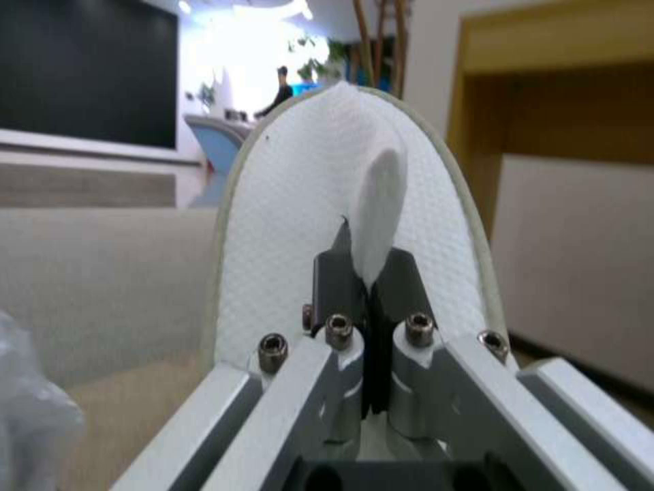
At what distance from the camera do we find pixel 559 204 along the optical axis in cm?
121.4

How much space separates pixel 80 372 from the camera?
2.964 feet

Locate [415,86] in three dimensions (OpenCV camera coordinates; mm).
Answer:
(421, -577, 1583)

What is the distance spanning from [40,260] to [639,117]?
225.9 cm

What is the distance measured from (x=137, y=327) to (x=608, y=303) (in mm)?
1634

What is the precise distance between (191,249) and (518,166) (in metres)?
1.756

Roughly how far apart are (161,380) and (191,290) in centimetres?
61.9

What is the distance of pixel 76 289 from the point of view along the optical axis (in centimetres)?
132.2

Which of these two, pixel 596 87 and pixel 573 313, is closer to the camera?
pixel 596 87

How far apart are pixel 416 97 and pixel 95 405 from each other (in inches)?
59.04

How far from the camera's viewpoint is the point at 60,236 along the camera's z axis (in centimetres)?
185.9

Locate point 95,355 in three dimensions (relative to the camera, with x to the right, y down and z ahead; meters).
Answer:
(-0.702, 0.247, 0.978)

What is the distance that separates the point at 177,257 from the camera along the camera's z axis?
6.045 ft

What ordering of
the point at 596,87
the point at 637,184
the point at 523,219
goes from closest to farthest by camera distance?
1. the point at 596,87
2. the point at 637,184
3. the point at 523,219

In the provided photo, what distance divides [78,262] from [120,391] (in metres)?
1.018

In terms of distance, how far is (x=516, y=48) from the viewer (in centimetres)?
72.5

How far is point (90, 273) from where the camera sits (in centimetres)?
148.7

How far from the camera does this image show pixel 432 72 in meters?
1.526

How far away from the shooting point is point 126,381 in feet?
2.873

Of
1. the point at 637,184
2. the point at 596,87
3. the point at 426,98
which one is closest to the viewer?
the point at 596,87

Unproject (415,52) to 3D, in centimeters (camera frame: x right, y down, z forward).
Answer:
(41.9, -69.4, 155.9)

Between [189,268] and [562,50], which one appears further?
[189,268]

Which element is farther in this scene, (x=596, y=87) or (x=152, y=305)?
(x=152, y=305)
